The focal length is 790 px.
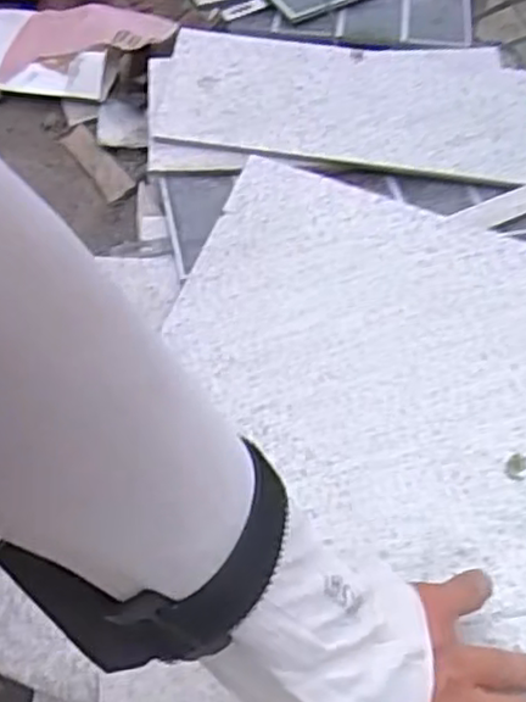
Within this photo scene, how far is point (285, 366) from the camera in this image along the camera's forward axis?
516mm

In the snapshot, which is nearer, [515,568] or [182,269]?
[515,568]

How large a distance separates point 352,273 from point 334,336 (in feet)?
0.178

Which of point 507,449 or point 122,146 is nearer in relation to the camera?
point 507,449

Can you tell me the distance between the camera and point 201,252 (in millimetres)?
560

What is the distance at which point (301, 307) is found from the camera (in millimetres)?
535

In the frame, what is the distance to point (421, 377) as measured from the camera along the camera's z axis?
513mm

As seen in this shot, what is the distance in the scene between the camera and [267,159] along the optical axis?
61.7 centimetres

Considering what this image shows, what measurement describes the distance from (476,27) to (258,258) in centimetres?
42.9

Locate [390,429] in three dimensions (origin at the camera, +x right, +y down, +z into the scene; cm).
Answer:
(7.9, 4.8, 49.7)

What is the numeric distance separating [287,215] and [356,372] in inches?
5.29

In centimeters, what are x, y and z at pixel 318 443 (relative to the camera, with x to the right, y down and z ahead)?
(3.4, 5.6, 49.2)

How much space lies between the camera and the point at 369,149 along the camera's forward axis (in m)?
0.628

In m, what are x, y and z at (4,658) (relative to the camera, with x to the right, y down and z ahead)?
(-0.140, 0.166, 0.434)

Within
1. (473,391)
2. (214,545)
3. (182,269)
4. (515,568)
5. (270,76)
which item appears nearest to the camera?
(214,545)

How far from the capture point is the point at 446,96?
2.154ft

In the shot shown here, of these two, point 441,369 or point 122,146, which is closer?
point 441,369

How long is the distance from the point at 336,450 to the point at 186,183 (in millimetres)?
260

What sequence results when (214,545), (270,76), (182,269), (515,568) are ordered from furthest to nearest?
(270,76) > (182,269) > (515,568) > (214,545)

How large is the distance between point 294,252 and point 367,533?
0.202 metres

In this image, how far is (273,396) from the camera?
1.659 feet

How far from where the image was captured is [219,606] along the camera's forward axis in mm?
240

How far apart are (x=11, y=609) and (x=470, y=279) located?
0.362 meters
